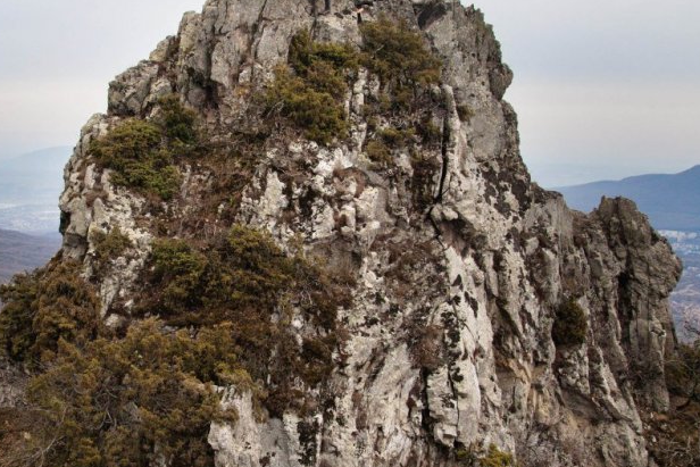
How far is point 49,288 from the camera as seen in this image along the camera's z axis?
13.6 meters

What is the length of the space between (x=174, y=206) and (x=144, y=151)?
1.91 meters

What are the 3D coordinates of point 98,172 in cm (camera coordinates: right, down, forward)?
(-708, -176, 1586)

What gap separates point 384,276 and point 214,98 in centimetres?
773

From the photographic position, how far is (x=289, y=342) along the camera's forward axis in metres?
14.5

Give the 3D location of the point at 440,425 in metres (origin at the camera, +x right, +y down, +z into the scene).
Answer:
(2.09, 4.75, 15.48)

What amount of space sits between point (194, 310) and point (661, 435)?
16827 millimetres

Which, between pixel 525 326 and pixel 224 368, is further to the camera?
pixel 525 326

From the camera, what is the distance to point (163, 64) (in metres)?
19.4

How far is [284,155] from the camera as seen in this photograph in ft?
53.7

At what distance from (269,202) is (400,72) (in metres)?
6.65

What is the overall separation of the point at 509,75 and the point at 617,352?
10.6 m

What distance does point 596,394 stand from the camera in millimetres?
20083

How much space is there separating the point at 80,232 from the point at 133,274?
200 cm

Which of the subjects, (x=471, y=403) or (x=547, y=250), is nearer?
(x=471, y=403)

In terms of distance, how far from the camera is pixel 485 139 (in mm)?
21151

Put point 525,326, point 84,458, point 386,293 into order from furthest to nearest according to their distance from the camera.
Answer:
point 525,326
point 386,293
point 84,458

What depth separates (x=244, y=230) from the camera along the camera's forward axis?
1474cm

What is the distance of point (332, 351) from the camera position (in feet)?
48.6

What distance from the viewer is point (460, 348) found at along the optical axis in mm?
16040

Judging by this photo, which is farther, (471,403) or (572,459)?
(572,459)

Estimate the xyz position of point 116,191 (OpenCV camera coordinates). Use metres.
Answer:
(-6.44, -1.18, 15.60)

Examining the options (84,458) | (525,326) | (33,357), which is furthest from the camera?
(525,326)
